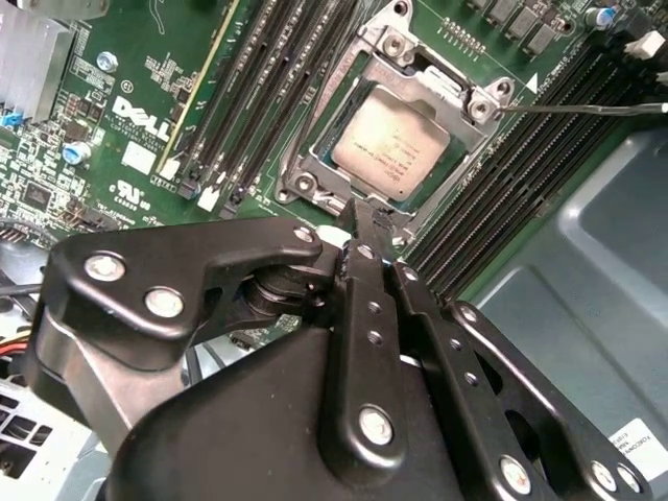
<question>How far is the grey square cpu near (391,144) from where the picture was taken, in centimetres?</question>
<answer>Approximately 18.3 cm</answer>
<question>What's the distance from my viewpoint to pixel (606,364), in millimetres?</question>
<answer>Approximately 147 mm</answer>
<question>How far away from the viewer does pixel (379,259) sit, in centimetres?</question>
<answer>Approximately 12.5 cm</answer>
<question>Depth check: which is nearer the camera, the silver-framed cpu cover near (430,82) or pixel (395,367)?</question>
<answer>Pixel (395,367)</answer>
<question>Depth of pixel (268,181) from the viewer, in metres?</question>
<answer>Approximately 0.198 m</answer>
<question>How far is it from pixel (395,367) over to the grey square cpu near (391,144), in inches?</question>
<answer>Approximately 5.0 in</answer>
